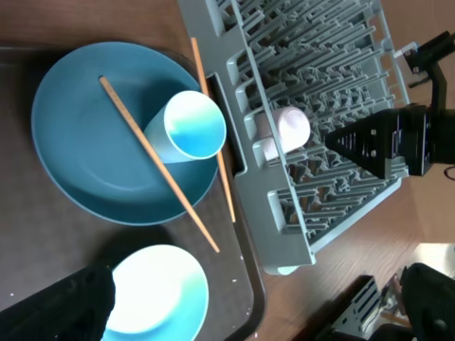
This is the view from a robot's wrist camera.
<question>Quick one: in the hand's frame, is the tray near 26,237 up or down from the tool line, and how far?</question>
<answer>It's 0.112 meters down in the gripper's frame.</answer>
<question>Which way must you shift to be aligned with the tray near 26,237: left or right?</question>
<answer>Left for the tray near 26,237.</answer>
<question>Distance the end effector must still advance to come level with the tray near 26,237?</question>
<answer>Around 0.161 meters forward.</answer>
